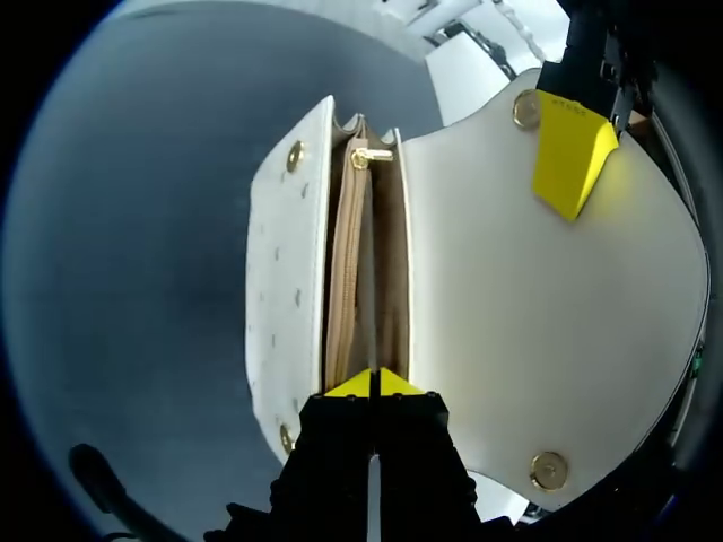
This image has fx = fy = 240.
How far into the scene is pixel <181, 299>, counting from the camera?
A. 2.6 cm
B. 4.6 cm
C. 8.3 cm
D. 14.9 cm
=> D
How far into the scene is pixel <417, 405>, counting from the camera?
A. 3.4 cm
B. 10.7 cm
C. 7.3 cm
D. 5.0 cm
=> C
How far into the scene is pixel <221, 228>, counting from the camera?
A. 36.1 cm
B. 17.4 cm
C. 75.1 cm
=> B
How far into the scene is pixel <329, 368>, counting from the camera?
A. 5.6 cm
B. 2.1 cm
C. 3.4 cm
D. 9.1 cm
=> D
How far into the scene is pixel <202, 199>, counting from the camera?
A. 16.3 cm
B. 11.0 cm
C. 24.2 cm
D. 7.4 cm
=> A
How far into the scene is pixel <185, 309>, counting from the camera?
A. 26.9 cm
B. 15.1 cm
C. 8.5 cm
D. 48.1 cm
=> B
